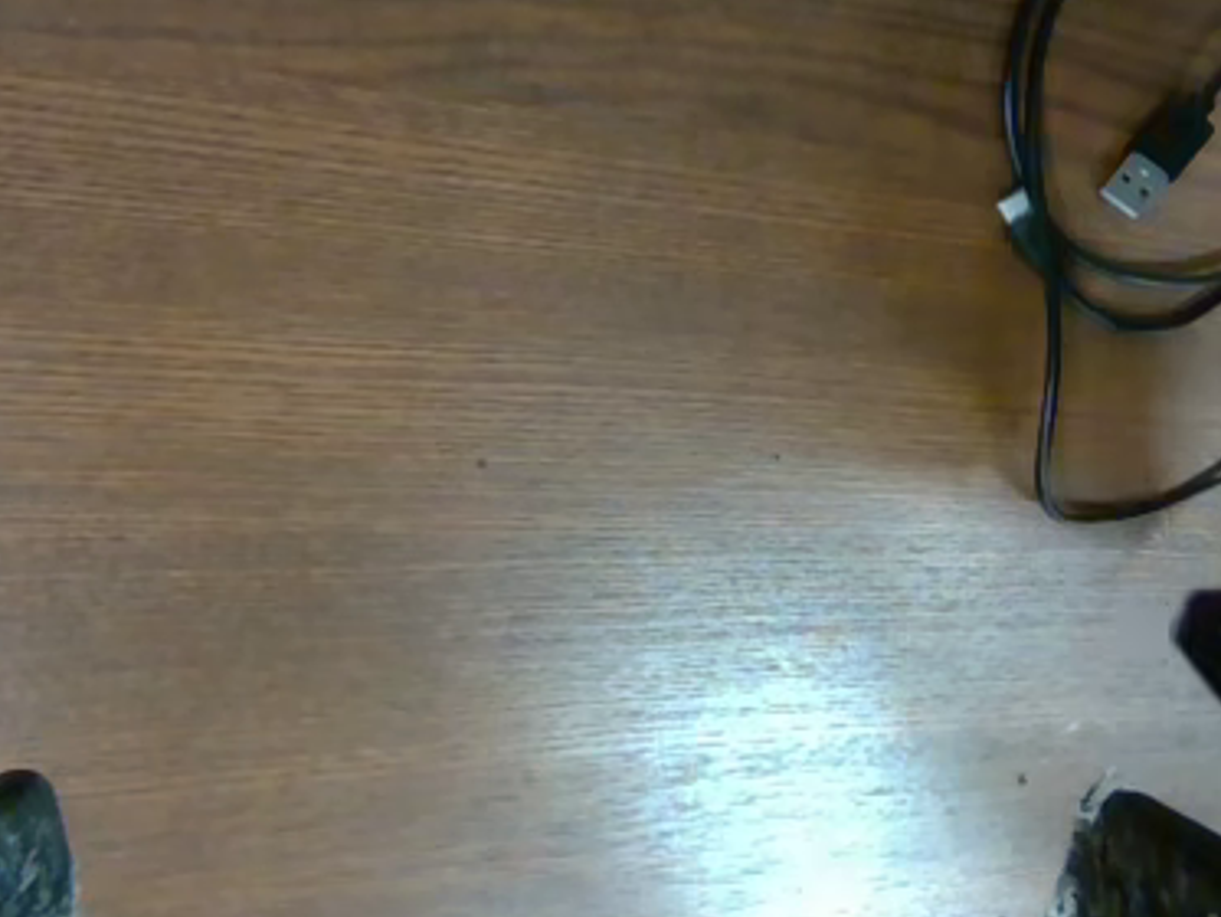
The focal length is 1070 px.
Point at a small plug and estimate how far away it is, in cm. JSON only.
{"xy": [1176, 132], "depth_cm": 27.9}
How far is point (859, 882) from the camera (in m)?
0.344
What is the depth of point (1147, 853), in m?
0.087
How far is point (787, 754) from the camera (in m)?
0.317
